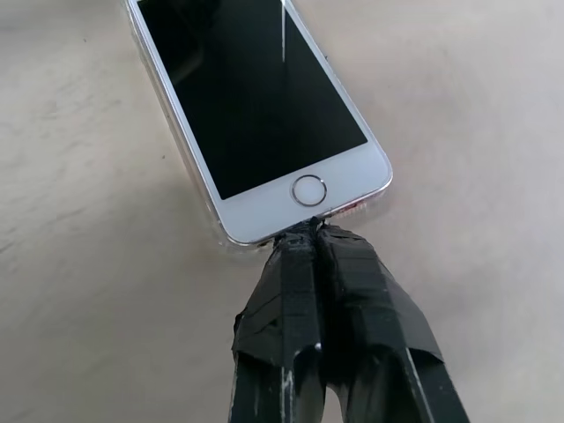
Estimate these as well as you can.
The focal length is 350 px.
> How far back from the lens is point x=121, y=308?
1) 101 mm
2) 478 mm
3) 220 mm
1
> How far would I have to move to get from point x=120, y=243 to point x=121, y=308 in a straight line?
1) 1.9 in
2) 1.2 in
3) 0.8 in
3
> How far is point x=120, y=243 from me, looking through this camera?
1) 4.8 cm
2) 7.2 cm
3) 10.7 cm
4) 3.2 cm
3
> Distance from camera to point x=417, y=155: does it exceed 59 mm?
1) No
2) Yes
2
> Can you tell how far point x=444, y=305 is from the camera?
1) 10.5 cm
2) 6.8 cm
1
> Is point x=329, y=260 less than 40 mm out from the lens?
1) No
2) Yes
1
